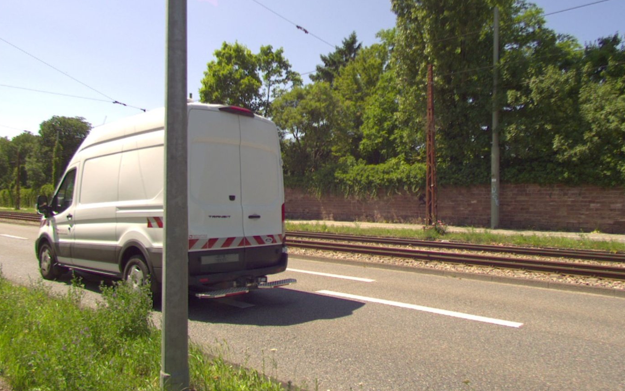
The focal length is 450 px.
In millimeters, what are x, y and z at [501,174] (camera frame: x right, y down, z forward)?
(8876, -951, 21404)

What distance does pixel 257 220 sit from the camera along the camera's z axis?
5335 millimetres

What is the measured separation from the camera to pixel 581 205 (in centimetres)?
1952

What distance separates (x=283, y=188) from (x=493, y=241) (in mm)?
12433

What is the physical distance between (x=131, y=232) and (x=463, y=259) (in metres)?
7.45

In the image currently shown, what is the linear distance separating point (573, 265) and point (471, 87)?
1326 cm

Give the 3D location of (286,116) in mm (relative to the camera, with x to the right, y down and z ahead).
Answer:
(-344, -992, 5808)

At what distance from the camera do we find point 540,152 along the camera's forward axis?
2028 centimetres

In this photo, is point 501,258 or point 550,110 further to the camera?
point 550,110

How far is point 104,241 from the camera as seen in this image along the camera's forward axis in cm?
668

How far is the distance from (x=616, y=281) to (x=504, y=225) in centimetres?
1395

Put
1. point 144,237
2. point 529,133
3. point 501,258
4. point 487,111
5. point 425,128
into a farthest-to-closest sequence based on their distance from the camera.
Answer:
point 487,111 → point 529,133 → point 425,128 → point 501,258 → point 144,237

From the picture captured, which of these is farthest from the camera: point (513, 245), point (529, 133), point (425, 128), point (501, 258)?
point (529, 133)

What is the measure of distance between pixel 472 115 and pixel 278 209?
1855 cm

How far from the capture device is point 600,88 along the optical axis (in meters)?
19.1

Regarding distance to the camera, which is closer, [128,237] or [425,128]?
[128,237]

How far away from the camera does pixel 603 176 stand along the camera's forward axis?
1868cm

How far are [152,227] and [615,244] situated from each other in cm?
1388

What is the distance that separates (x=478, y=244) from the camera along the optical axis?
48.8ft

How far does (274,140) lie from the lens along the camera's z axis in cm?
564

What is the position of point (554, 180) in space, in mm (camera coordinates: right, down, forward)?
(10575, -643, 19856)

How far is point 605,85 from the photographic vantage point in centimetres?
1937

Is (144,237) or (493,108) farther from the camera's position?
(493,108)
